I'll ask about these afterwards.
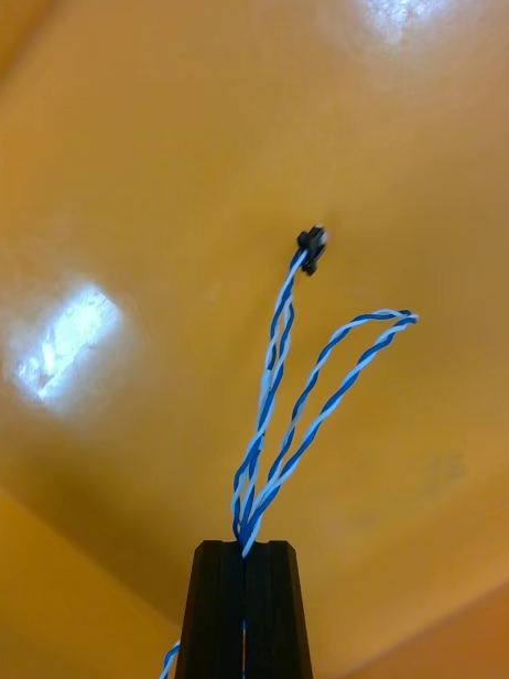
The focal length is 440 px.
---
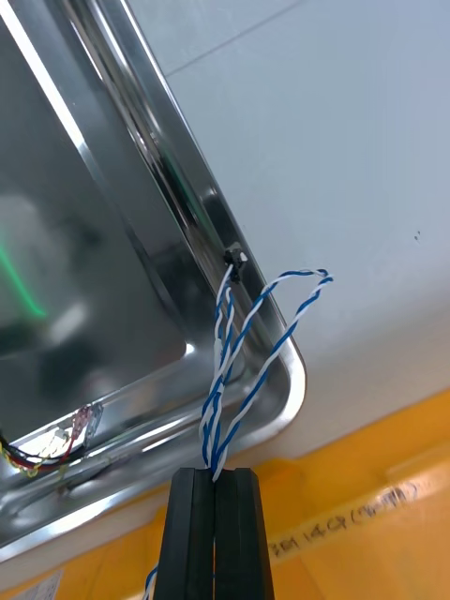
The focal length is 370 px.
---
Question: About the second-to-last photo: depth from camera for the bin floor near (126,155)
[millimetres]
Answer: About 137 mm from the camera.

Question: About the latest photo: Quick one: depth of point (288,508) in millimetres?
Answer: Depth: 198 mm.

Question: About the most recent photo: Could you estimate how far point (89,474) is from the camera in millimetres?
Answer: Its depth is about 233 mm.

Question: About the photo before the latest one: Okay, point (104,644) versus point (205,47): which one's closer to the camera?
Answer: Pretty sure it's point (205,47).

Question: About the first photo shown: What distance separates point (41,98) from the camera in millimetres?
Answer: Its depth is about 133 mm.

